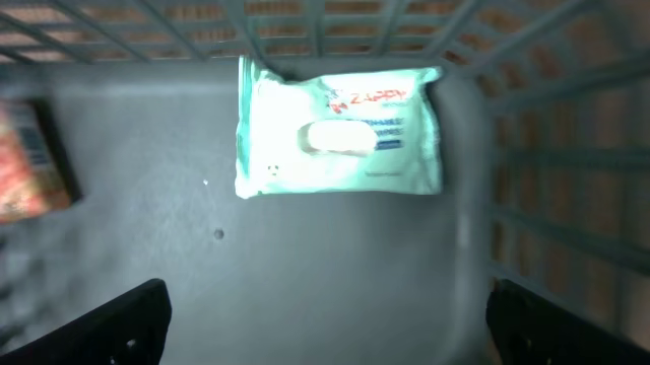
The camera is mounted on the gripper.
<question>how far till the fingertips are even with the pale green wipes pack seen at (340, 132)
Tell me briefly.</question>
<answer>Still 4.5in.</answer>
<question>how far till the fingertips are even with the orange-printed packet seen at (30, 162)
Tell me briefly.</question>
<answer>Still 4.6in.</answer>
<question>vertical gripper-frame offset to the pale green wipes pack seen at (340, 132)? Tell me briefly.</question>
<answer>Target offset 0.6in up.</answer>
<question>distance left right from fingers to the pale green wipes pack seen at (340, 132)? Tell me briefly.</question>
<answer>Looks like 0.3in to the right.</answer>
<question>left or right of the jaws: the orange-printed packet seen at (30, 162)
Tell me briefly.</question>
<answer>My answer: left.</answer>
